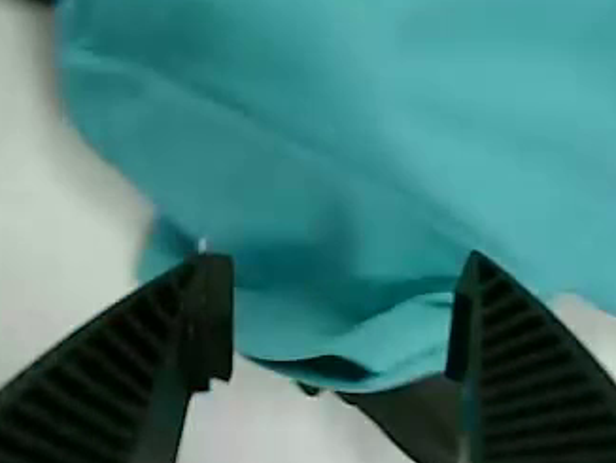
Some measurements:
Q: Pixel x=87, y=199 or pixel x=528, y=441, which one's closer?
A: Pixel x=528, y=441.
Q: What's the depth to pixel x=269, y=223? Answer in cm.
A: About 24.3 centimetres.
Q: Camera-to-pixel x=274, y=424 range? Answer in cm.
A: About 27.6 centimetres.
